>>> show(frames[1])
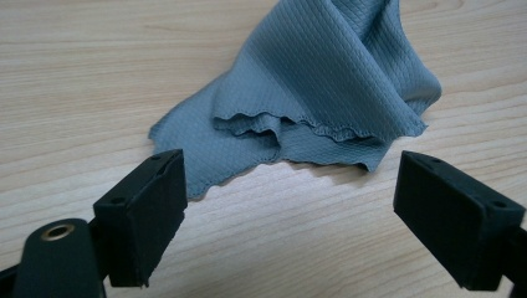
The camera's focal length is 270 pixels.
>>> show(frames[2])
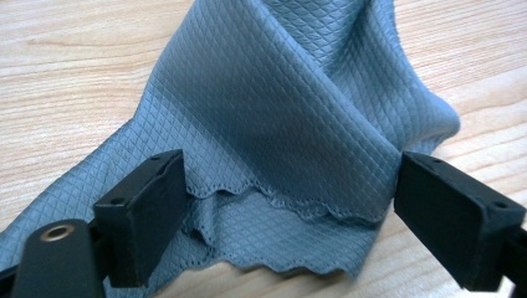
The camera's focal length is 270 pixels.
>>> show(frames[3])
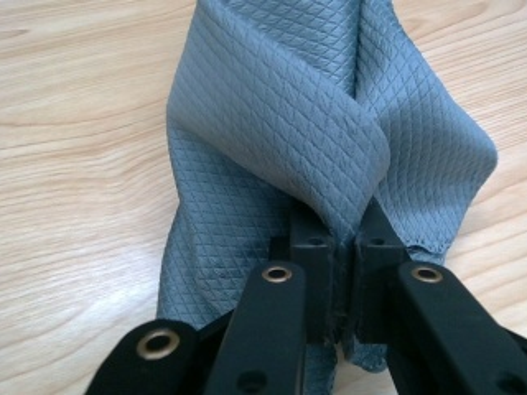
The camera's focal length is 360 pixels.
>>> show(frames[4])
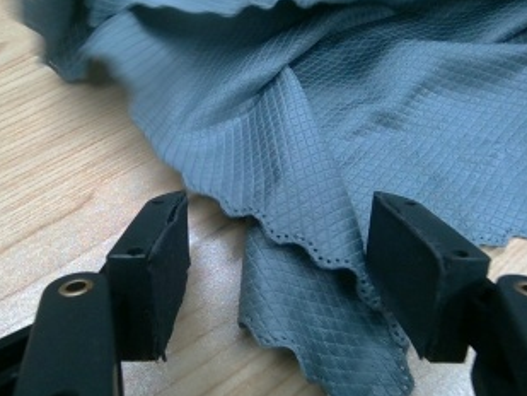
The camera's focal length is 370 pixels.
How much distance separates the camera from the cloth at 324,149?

about 0.100 meters

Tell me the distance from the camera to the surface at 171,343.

about 0.095 meters

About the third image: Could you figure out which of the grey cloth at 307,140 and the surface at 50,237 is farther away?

the surface at 50,237

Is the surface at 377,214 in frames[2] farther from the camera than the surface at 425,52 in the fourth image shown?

no

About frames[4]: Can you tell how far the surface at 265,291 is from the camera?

about 0.085 meters

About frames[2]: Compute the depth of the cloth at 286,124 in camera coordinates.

about 0.089 meters

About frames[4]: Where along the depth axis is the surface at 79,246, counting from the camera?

about 0.108 meters

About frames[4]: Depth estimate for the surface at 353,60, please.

about 0.136 meters

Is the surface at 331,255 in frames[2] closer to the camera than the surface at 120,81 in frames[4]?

yes

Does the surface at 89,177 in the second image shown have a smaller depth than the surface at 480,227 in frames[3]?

yes

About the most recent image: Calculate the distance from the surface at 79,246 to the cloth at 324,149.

about 0.077 meters

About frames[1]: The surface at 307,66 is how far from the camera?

about 0.148 meters

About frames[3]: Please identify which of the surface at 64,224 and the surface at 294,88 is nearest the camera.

the surface at 294,88

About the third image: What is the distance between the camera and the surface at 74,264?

about 0.130 meters

